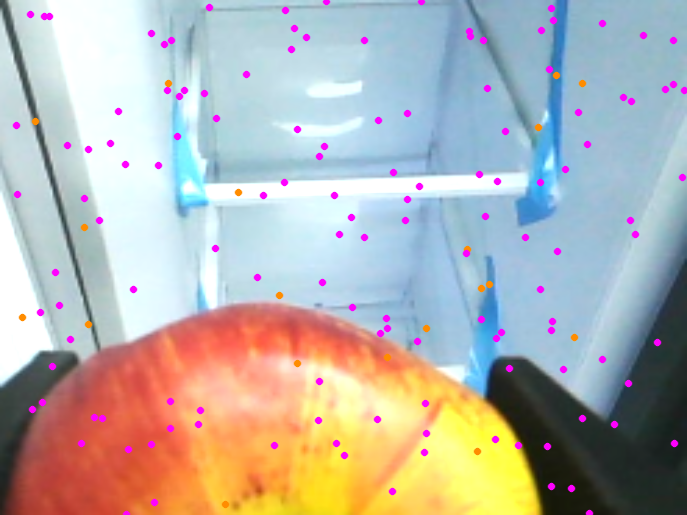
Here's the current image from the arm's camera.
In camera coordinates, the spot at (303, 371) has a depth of 8.1 cm.
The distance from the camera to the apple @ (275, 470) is 7.7 cm.
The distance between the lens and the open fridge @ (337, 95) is 104.3 cm.
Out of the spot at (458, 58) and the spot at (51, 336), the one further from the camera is the spot at (458, 58).
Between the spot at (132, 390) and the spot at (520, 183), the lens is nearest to the spot at (132, 390).
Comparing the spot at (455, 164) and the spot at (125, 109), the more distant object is the spot at (455, 164).
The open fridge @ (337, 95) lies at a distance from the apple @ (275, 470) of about 99.5 cm.
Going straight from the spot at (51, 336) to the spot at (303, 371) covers 34.4 cm.
